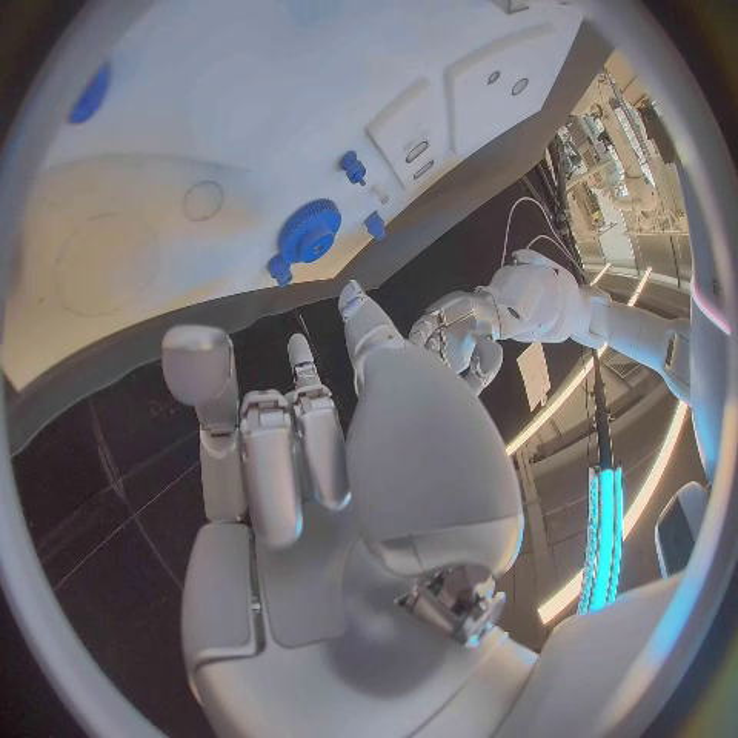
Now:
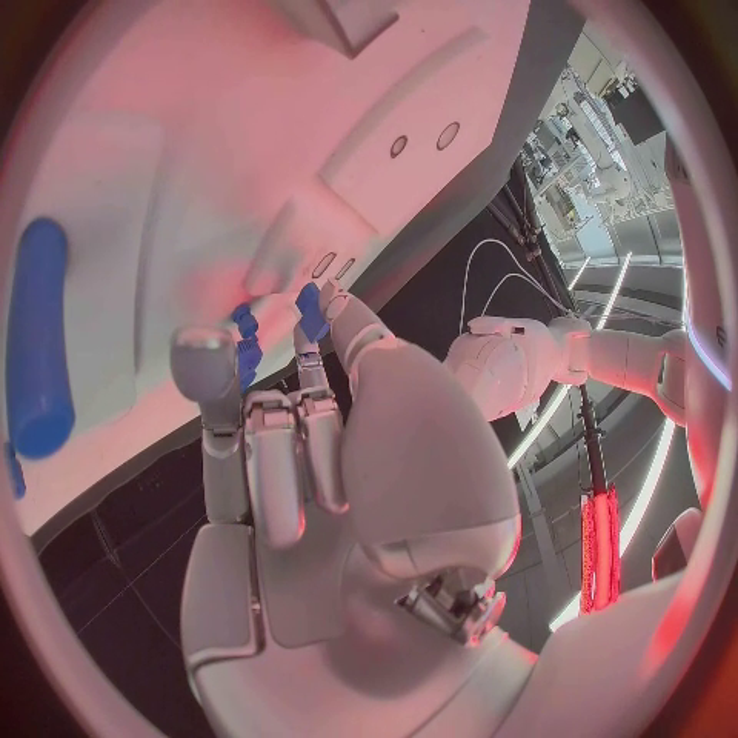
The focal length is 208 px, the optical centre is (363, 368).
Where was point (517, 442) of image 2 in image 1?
[523, 424]
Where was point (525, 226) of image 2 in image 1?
[554, 205]
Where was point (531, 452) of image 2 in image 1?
[532, 442]
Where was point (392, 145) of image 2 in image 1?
[491, 74]
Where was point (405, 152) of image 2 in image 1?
[494, 84]
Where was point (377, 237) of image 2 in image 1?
[450, 154]
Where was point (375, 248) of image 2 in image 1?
[445, 166]
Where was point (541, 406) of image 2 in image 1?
[552, 391]
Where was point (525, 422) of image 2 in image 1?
[534, 402]
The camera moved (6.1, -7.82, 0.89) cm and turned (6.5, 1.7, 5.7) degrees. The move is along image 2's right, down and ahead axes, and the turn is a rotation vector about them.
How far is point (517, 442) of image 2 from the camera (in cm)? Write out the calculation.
In image 1: (523, 424)
Lens distortion: too large to triangulate
Estimated depth ≈ 103.2 cm
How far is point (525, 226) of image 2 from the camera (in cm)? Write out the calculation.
In image 1: (554, 205)
Lens distortion: too large to triangulate
Estimated depth ≈ 48.8 cm
